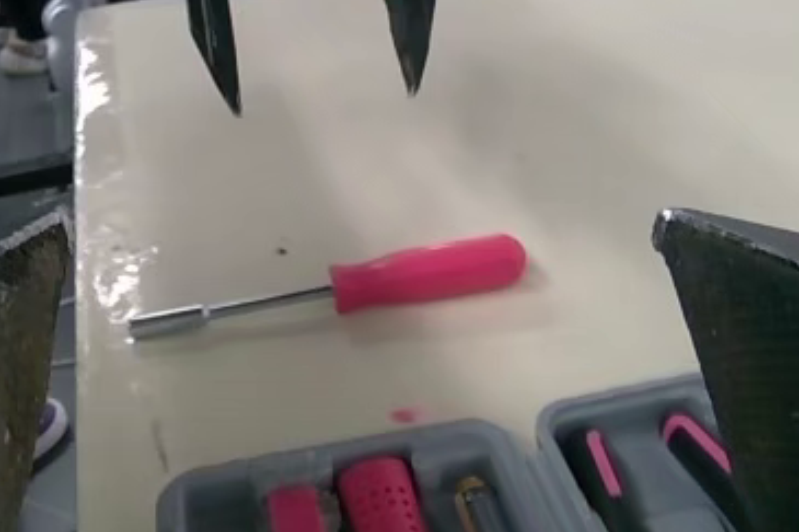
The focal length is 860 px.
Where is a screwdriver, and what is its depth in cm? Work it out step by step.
Pixel: (471, 266)
Edges: (130, 321), (525, 257)
Span in pixels = √((525 − 130)² + (321 − 257)²) = 400 px
Real span ≈ 17.3 cm
Distance from the camera = focal length × real span ÷ span in pixels = 860 × 17.3 ÷ 400 = 37.2 cm
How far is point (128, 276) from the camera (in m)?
0.409
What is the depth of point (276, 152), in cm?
48.5
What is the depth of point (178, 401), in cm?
33.7
